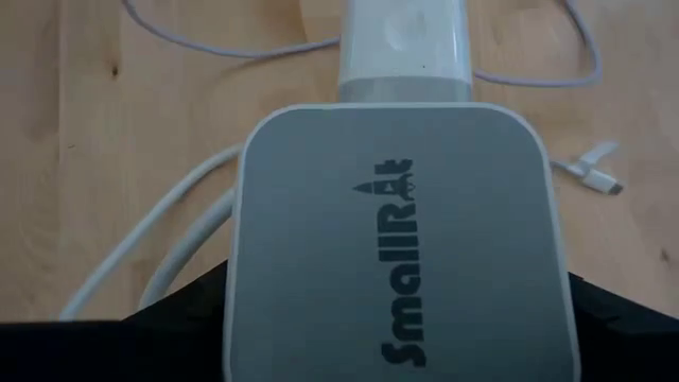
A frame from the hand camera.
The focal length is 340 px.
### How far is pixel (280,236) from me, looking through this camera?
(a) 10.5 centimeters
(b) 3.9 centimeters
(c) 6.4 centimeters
c

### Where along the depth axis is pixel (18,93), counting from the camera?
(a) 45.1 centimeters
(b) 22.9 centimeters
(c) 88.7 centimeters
b

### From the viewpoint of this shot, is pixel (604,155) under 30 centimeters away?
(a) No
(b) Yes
b

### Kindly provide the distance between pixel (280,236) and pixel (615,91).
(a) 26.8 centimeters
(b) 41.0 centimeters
a

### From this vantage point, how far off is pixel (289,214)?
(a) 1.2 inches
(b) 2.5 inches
b

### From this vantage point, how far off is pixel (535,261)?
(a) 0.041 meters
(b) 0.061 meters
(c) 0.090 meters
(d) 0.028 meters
b

